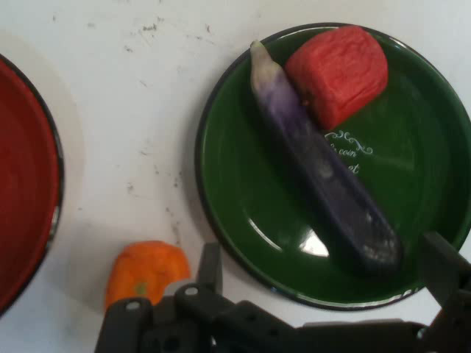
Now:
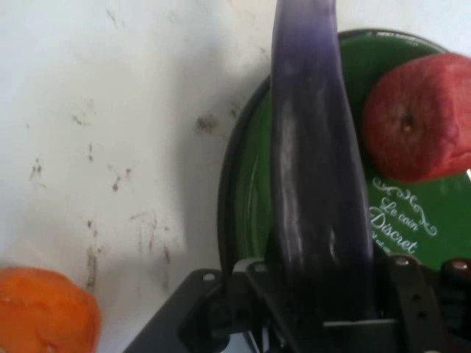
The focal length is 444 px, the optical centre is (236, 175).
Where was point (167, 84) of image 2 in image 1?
[188, 113]
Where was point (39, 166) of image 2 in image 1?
[131, 186]
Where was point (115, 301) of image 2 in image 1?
[194, 249]
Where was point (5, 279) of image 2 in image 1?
[132, 248]
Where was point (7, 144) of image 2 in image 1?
[111, 178]
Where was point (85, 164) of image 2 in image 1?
[154, 177]
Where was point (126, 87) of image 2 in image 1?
[164, 123]
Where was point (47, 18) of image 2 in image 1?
[108, 99]
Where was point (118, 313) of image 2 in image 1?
[198, 255]
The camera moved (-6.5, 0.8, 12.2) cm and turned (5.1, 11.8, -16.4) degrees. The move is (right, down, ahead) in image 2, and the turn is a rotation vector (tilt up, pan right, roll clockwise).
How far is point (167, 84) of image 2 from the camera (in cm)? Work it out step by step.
Match in image 1: (188, 113)
Lens distortion: small
Without the rotation = (188, 113) rotated by (-5.1, -11.8, 16.4) degrees = (109, 126)
Parallax in x = 109 - 167 = -58 px
Pixels from centre = 109 - 236 = -127 px
Depth = (focal length * move right - pixels from centre * move ahead) / parallax = (444 * (-6.5) - (-127) * 12.2) / (-58) = (-2886 - (-1549.4)) / (-58) = -1336.6 / (-58) = 23.0 cm
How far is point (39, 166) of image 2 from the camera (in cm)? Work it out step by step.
Match in image 1: (131, 186)
Lens distortion: small
Without the rotation = (131, 186) rotated by (-5.1, -11.8, 16.4) degrees = (24, 181)
Parallax in x = 24 - 39 = -15 px
Pixels from centre = 24 - 236 = -212 px
Depth = (focal length * move right - pixels from centre * move ahead) / parallax = (444 * (-6.5) - (-212) * 12.2) / (-15) = (-2886 - (-2586.4)) / (-15) = -299.6 / (-15) = 20.0 cm
